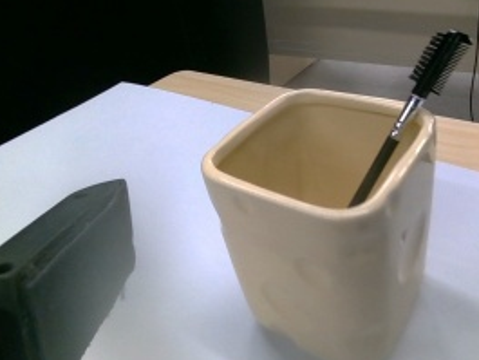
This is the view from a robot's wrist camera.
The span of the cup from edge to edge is 9 cm.
